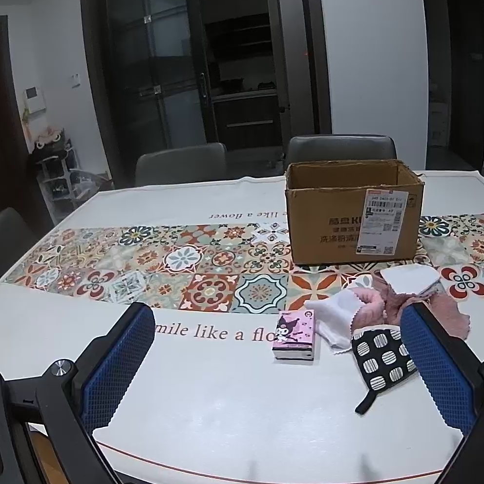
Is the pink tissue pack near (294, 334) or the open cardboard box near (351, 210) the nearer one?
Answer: pink tissue pack
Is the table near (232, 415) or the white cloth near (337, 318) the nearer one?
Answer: table
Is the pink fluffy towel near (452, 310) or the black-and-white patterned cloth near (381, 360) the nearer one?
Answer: black-and-white patterned cloth
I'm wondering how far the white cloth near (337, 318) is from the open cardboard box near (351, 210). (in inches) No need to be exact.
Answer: 7
